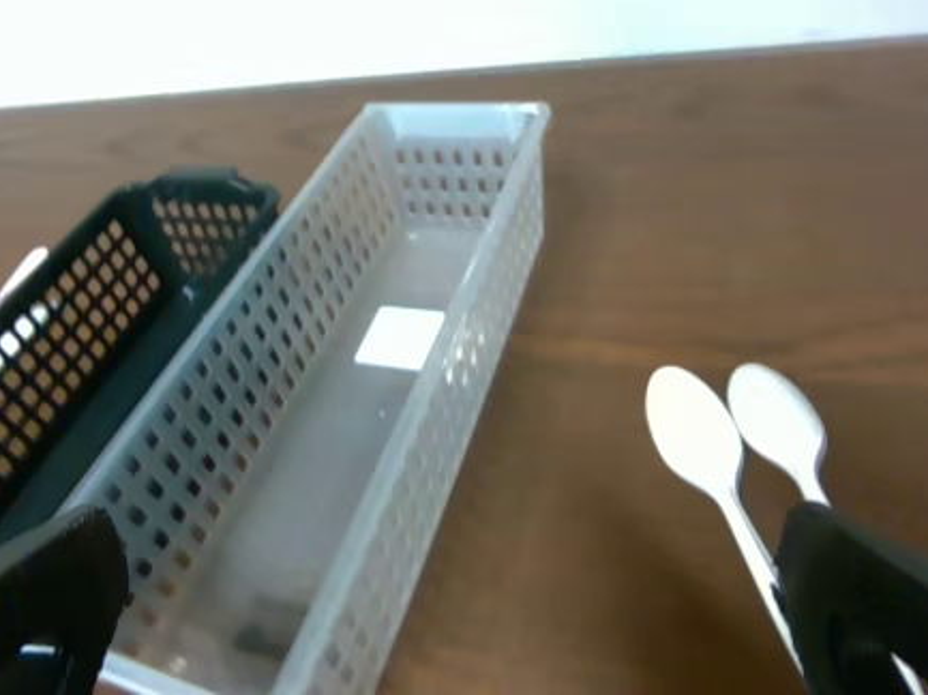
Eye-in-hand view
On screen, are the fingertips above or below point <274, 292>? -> Below.
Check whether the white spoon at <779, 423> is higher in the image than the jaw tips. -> Yes.
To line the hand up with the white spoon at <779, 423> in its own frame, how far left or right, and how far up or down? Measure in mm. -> Right by 160 mm; down by 116 mm.
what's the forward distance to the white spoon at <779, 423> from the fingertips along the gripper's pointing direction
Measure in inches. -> Approx. 8.1 in.
